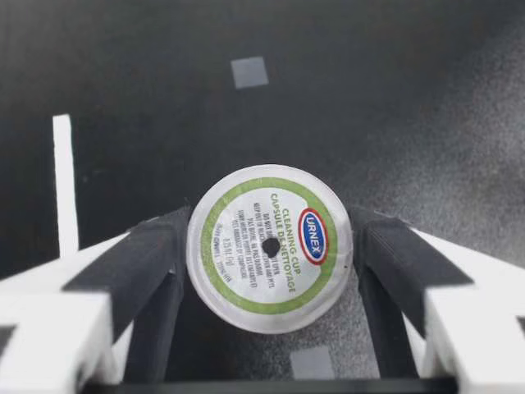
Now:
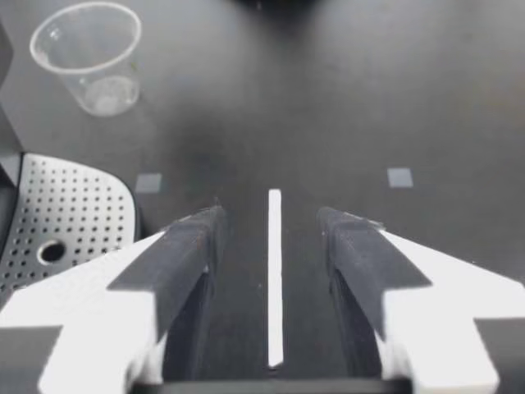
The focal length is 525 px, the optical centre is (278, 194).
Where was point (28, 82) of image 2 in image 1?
out of view
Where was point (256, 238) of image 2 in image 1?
[40, 199]
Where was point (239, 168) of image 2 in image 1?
[3, 86]
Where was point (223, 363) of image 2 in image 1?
out of view
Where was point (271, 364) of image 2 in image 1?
out of view
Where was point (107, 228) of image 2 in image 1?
out of view
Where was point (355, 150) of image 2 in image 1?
[186, 33]
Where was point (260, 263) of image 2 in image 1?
[49, 240]
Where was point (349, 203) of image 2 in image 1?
[182, 120]
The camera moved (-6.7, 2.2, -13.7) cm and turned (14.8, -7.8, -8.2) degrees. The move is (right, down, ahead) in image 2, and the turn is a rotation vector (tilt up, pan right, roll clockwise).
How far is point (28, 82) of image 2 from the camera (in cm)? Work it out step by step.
Match in image 1: out of view, so can't triangulate
Depth ≈ 49.3 cm
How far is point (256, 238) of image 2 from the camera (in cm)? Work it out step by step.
Match in image 1: (40, 199)
Lens distortion: small
With the camera's turn undone = (40, 199) rotated by (-14.8, 7.8, 8.2) degrees = (109, 305)
Parallax in x = 109 − 256 = -147 px
Pixels from centre = 109 − 278 = -169 px
Depth = (focal length × move right − pixels from centre × move ahead) ÷ parallax = (525 × (-6.7) − (-169) × (-13.7)) ÷ (-147) = (-3517.5 − 2315.3) ÷ (-147) = -5832.8 ÷ (-147) = 39.7 cm
